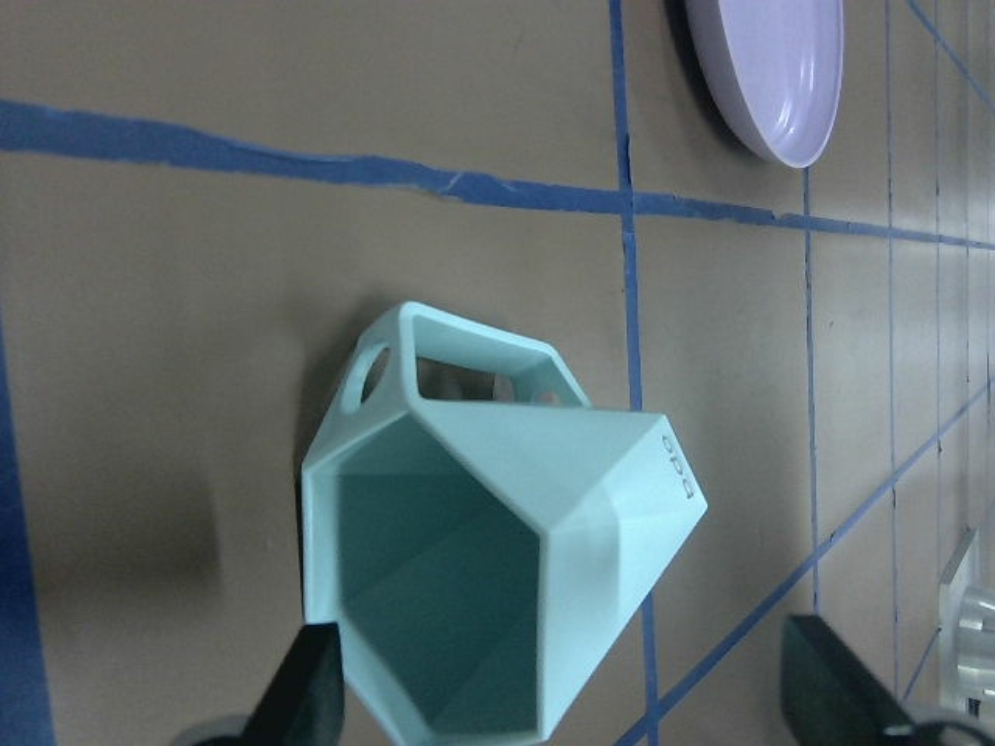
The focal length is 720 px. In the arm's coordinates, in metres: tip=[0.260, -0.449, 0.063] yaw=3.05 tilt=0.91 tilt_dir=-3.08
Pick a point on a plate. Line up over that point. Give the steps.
Plate: at (768, 53)
Going straight down, the gripper lands at: (557, 634)
Offset right in the picture ≈ 0.298 m
Offset up in the picture ≈ 0.246 m
Picture right, in the arm's axes = (cos(yaw), sin(yaw)) = (cos(3.05), sin(3.05)) = (-0.996, 0.091)
Picture up, in the arm's axes = (-sin(yaw), cos(yaw)) = (-0.091, -0.996)
Move = offset right × picture right + offset up × picture up = 0.298 × (-0.996, 0.091) + 0.246 × (-0.091, -0.996) = (-0.319, -0.218) m
Target = tip + move = (0.260, -0.449) + (-0.319, -0.218) = (-0.059, -0.667) m
Length of the move = √((-0.319)² + (-0.218)²) = 0.386 m
Already lined up (within 0.02 m)? 0.386 ≥ 0.02, so no
